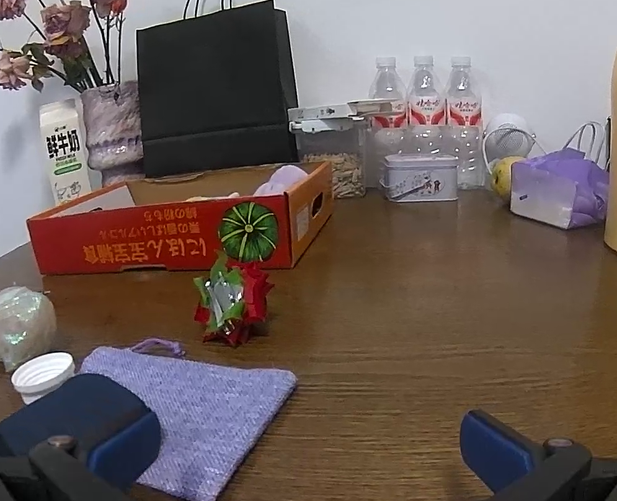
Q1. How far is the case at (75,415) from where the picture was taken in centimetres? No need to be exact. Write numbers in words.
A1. seventeen centimetres

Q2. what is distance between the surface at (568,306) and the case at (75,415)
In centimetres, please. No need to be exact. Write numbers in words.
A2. thirty-three centimetres

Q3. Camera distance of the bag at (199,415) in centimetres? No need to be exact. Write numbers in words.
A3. twenty-two centimetres

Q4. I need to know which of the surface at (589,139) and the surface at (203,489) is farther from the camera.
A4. the surface at (589,139)

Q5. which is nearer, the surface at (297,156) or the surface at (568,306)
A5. the surface at (568,306)

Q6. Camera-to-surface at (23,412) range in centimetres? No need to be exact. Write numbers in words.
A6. seventeen centimetres

